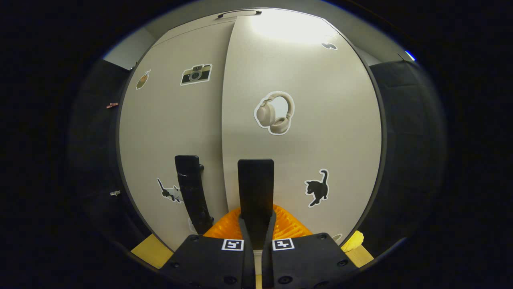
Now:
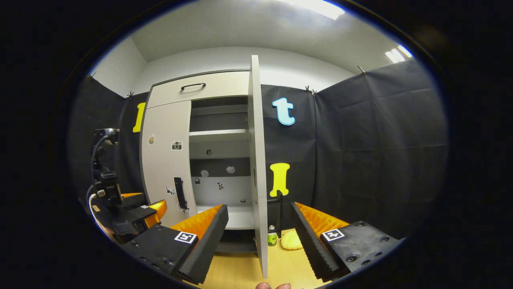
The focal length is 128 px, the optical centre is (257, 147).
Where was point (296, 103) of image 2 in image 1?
hidden
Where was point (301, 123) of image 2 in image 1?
hidden
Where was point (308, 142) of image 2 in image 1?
hidden
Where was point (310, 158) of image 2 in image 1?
hidden
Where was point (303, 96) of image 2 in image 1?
hidden
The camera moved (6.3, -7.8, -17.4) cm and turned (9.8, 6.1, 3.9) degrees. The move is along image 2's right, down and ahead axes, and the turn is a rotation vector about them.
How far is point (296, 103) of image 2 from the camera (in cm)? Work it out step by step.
Match in image 1: hidden, so can't triangulate
Depth: about 109.6 cm
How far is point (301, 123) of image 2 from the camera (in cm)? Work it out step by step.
Match in image 1: hidden, so can't triangulate
Depth: about 106.3 cm
